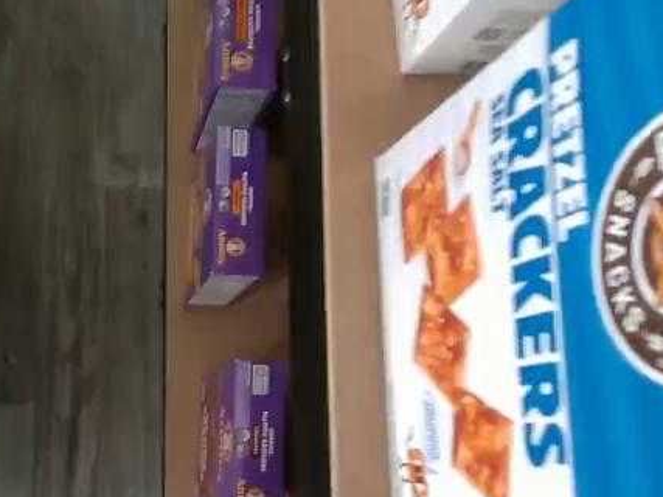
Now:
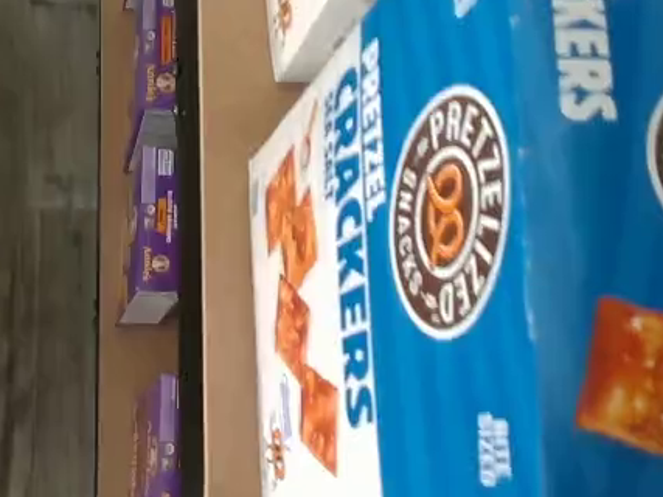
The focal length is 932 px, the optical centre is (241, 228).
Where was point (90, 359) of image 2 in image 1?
[156, 340]
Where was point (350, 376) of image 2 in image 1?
[531, 410]
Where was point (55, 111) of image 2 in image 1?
[120, 88]
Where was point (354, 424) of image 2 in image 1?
[537, 463]
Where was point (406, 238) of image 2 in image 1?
[618, 267]
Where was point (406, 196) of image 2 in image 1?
[618, 220]
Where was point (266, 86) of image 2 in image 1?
[391, 77]
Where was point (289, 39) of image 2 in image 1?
[424, 28]
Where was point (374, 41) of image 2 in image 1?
[571, 41]
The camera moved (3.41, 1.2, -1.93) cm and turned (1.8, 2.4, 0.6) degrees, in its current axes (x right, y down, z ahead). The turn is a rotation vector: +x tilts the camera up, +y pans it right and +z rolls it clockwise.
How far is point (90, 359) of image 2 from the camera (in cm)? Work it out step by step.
Same point in image 1: (156, 340)
Lens distortion: small
With the camera's turn undone = (156, 340) rotated by (-1.8, -2.4, -0.6) degrees = (117, 372)
Disparity in x = 117 - 90 = 27 px
Pixels from centre = 117 - 241 = -124 px
Depth = (focal length * move right - pixels from centre * move ahead) / disparity = (932 * 3.41 - (-124) * (-1.93)) / 27 = (3178.12 - 239.32) / 27 = 2938.8 / 27 = 108.8 cm
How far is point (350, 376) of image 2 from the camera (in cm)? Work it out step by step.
Same point in image 1: (531, 410)
Lens distortion: small
With the camera's turn undone = (531, 410) rotated by (-1.8, -2.4, -0.6) degrees = (492, 435)
Disparity in x = 492 - 350 = 142 px
Pixels from centre = 492 - 241 = 251 px
Depth = (focal length * move right - pixels from centre * move ahead) / disparity = (932 * 3.41 - 251 * (-1.93)) / 142 = (3178.12 - (-484.43)) / 142 = 3662.55 / 142 = 25.8 cm
